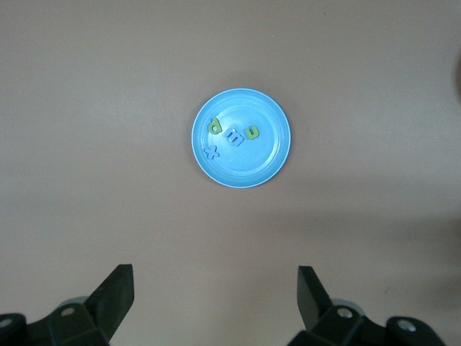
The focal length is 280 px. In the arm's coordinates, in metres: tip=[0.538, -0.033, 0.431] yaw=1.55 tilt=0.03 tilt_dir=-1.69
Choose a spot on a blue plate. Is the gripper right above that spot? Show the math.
Blue plate: pixel (240, 129)
Where the gripper would land: (234, 187)
Gap right in the picture ~ 0.016 m
Gap up in the picture ~ 0.122 m
Picture right, in the arm's axes = (cos(yaw), sin(yaw)) = (cos(1.55), sin(1.55)) = (0.021, 1.000)
Picture up, in the arm's axes = (-sin(yaw), cos(yaw)) = (-1.000, 0.021)
Move = gap right * picture right + gap up * picture up = 0.016 * (0.021, 1.000) + 0.122 * (-1.000, 0.021) = (-0.122, 0.019) m
Goal = tip + move = (0.538, -0.033) + (-0.122, 0.019) = (0.416, -0.014) m
Length of the move = sqrt((-0.122)**2 + 0.019**2) = 0.123 m
Lined up (within 0.02 m)? 0.123 >= 0.02, so no
